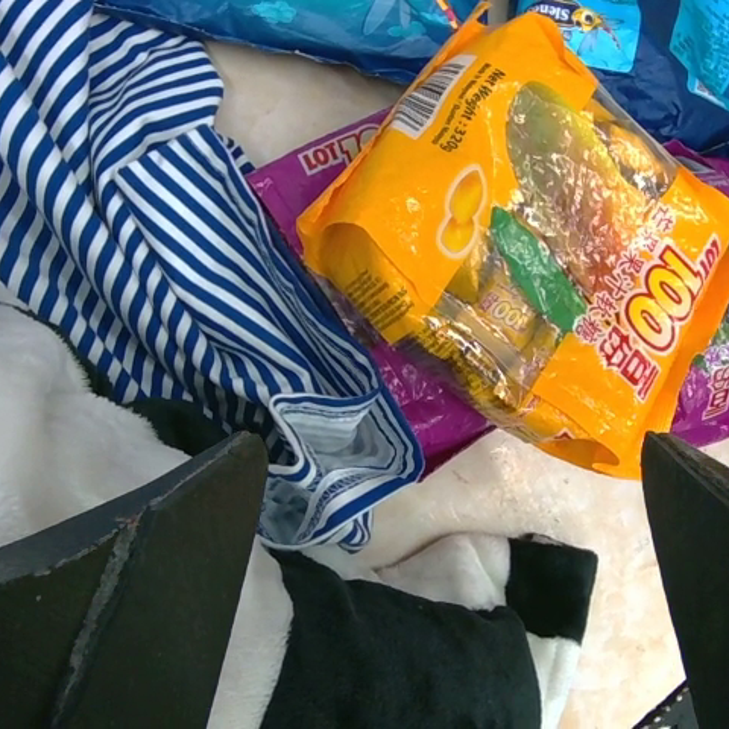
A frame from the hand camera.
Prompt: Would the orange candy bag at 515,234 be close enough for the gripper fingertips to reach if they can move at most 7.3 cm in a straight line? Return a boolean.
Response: false

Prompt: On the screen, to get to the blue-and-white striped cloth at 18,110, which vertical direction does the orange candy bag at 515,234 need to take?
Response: up

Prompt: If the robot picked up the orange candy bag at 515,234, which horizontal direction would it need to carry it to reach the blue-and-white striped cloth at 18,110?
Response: left

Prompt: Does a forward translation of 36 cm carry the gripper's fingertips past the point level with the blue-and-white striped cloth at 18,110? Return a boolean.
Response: true

